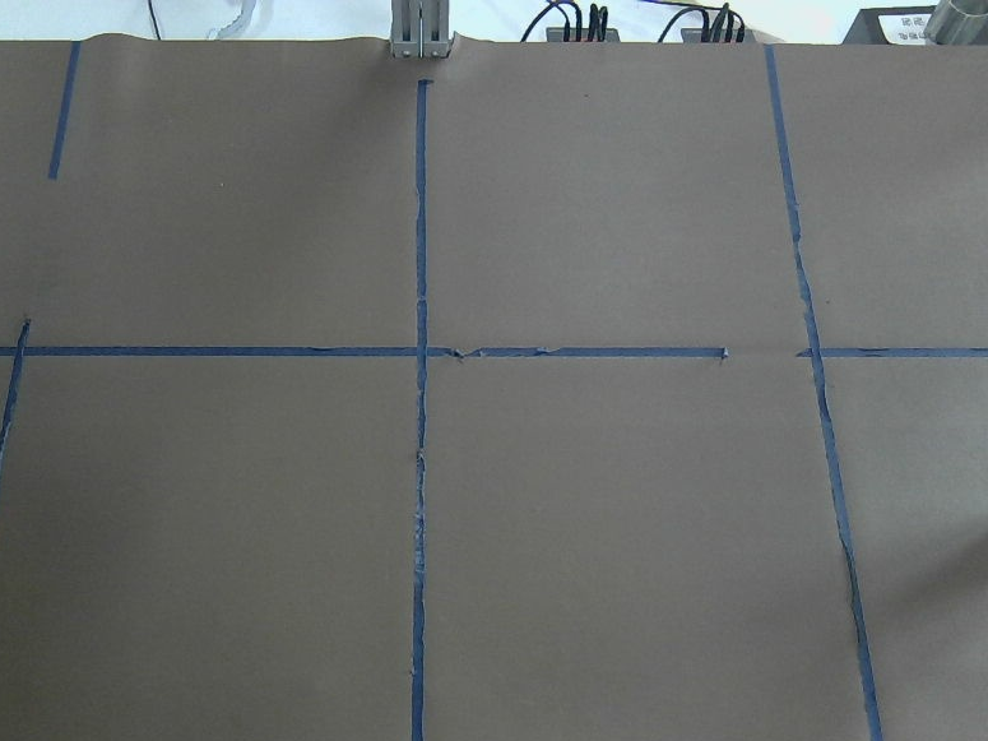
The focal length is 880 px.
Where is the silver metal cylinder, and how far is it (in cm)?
(954, 23), 107.6 cm
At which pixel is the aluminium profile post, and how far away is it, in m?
(418, 29), 0.992 m
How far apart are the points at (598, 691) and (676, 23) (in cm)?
89.1
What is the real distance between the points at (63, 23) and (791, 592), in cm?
114.7
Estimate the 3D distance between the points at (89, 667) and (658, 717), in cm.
50.5
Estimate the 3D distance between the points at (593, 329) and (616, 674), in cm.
34.5
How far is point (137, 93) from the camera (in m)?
1.012
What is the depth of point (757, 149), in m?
0.985
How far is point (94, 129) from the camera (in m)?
0.982
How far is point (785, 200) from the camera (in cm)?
97.0
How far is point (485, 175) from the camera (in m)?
0.979
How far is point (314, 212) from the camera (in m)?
0.952
